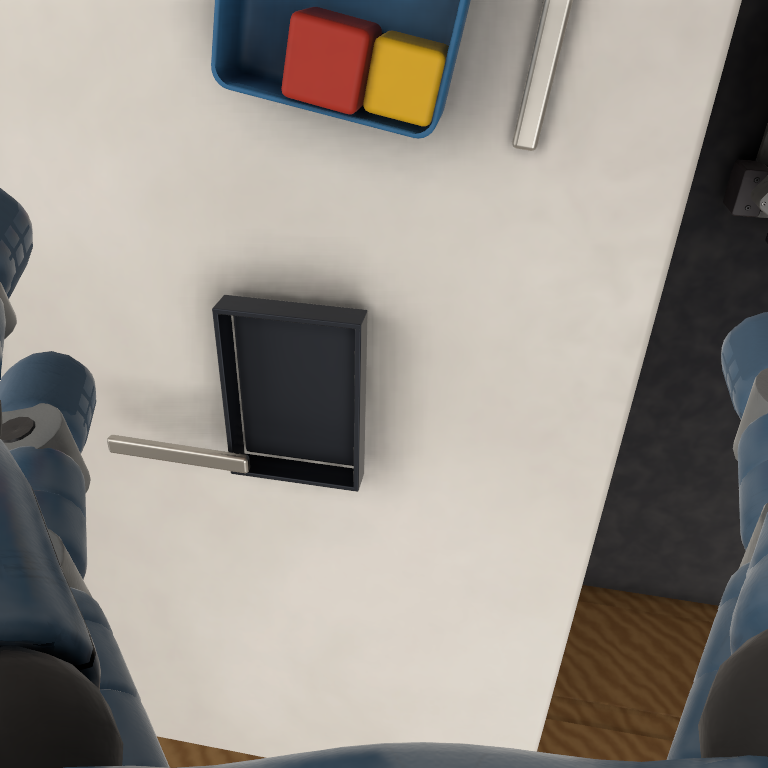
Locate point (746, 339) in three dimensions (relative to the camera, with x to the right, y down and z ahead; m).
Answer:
(0.071, -0.009, 0.135)

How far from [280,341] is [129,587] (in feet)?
1.12

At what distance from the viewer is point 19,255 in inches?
4.68

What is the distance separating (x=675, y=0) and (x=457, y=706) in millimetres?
608

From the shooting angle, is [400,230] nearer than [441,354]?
Yes

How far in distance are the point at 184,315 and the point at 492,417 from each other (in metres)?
0.23

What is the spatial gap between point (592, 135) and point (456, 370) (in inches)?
6.72

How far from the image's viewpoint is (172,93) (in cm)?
40.5

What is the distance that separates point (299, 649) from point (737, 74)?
990 mm

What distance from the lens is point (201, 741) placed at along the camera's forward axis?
2.591ft

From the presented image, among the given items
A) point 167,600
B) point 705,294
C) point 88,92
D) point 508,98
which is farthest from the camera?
point 705,294

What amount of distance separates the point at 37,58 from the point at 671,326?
1095 mm

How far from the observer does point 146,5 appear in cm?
38.2

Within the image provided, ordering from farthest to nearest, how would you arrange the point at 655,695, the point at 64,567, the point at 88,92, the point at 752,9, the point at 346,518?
1. the point at 655,695
2. the point at 752,9
3. the point at 346,518
4. the point at 88,92
5. the point at 64,567

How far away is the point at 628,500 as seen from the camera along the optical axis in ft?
4.75

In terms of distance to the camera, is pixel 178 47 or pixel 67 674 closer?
pixel 67 674

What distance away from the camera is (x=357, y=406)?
46.3 cm

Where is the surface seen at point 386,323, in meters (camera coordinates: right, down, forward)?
(0.002, -0.041, 0.462)

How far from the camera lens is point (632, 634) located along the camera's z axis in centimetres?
148.1

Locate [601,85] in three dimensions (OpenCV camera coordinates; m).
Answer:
(0.115, -0.158, 0.364)

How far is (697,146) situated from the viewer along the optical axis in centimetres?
37.2

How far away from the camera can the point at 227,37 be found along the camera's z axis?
35.7cm

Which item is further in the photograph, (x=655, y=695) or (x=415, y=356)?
(x=655, y=695)
